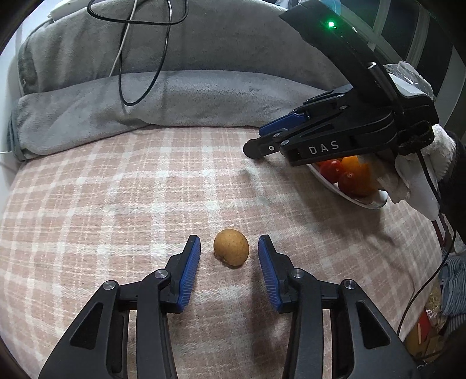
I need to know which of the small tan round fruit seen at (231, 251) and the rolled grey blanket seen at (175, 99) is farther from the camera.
rolled grey blanket
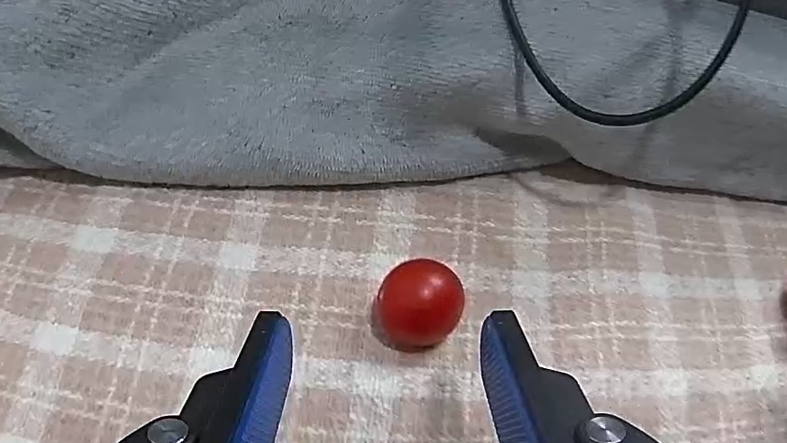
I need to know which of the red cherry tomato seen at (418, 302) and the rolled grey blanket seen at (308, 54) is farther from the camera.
rolled grey blanket
